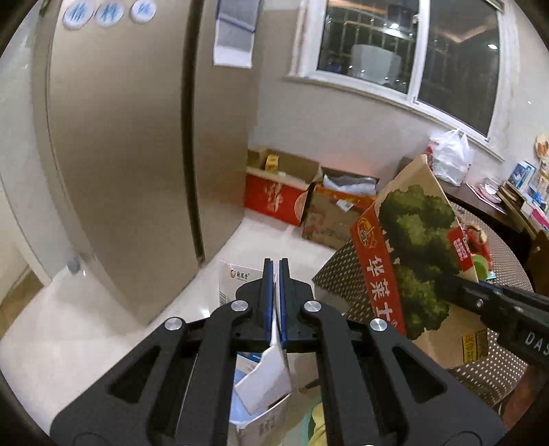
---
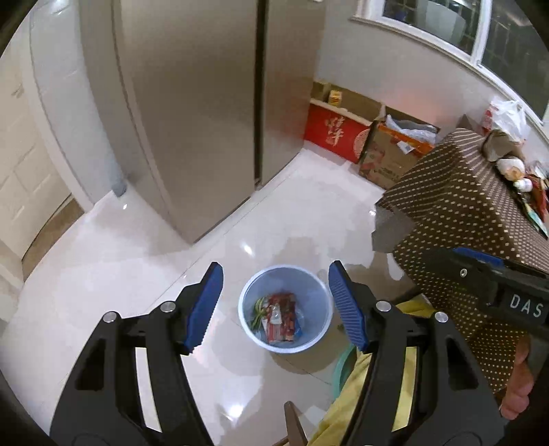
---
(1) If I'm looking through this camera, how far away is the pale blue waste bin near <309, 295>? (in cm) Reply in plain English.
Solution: That's 61.2 centimeters.
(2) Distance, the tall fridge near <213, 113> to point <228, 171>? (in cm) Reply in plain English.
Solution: About 27.1 centimeters, straight-line.
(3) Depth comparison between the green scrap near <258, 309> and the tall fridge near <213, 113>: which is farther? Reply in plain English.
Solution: The green scrap lies farther out.
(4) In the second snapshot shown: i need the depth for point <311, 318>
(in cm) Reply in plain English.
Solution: Point <311, 318> sits about 60.3 centimeters away.
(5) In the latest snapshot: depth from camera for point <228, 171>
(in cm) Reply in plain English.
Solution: 80.5 centimeters, roughly.
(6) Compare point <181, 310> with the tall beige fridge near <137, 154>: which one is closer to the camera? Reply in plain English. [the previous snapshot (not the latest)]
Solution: The tall beige fridge near <137, 154>, by the look of it.
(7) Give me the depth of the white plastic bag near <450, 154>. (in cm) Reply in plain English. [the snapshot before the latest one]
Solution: Roughly 80.9 centimeters.
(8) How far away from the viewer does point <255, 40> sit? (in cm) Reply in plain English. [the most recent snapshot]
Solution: Depth: 50.4 centimeters.
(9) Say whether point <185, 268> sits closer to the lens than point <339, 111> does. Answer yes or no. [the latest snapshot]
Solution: Yes.
